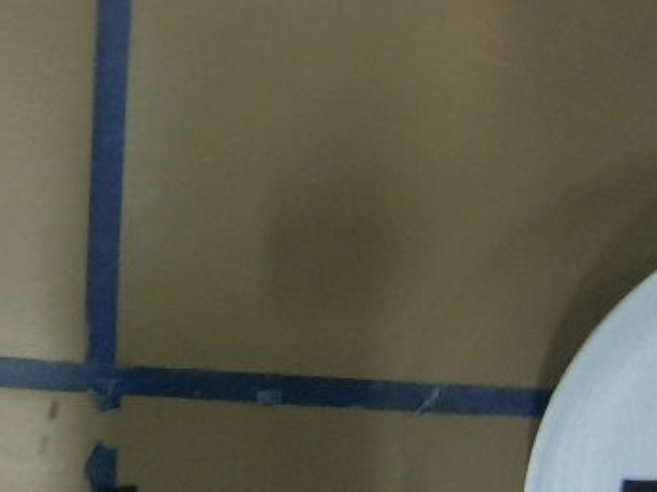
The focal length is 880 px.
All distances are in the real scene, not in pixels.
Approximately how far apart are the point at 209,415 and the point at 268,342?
0.030 metres

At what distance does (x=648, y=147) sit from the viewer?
28.0cm

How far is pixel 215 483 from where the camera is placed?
290 mm

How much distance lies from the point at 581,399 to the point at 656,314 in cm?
3.5

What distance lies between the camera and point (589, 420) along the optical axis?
28.6 cm

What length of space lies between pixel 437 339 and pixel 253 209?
2.86 inches

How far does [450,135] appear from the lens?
0.901 ft

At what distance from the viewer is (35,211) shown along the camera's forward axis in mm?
268

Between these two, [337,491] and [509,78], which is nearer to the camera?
[509,78]

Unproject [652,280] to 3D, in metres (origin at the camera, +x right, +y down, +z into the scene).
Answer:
(0.093, 0.010, 0.258)

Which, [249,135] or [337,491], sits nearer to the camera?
[249,135]

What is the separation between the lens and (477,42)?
0.270 m

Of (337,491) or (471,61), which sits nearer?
(471,61)

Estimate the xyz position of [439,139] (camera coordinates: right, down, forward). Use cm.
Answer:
(3.5, -3.3, 27.4)

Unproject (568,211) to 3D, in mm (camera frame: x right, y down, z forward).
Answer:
(76, -11, 282)

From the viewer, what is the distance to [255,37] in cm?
26.4

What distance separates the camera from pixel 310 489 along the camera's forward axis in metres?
0.293

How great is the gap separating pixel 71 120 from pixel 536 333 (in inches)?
6.37

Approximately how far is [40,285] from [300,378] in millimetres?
87

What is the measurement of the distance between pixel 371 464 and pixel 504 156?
10.9cm

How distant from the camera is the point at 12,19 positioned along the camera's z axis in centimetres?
25.7
